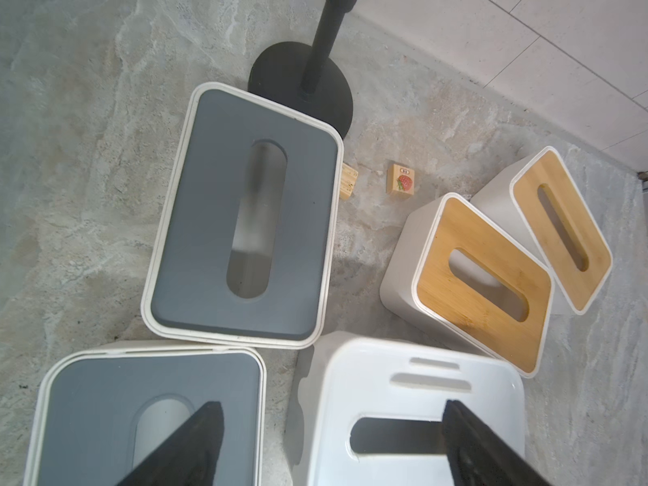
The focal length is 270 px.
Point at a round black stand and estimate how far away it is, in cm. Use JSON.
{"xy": [296, 78], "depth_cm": 27.9}
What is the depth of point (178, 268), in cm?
18.3
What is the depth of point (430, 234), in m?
0.26
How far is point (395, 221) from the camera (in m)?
0.32
